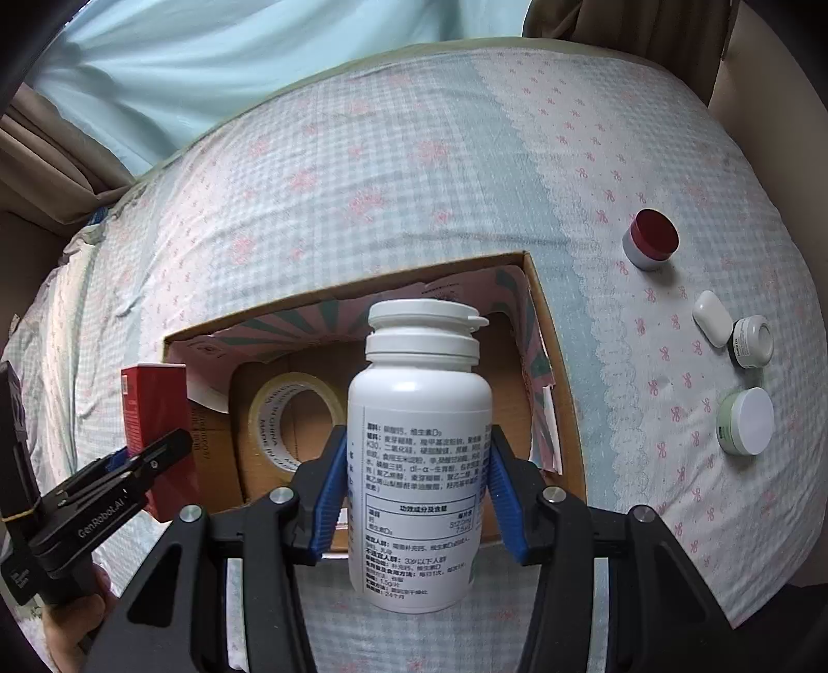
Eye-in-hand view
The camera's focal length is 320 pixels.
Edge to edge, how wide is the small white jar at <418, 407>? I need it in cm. 4
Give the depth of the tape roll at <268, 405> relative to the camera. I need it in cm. 27
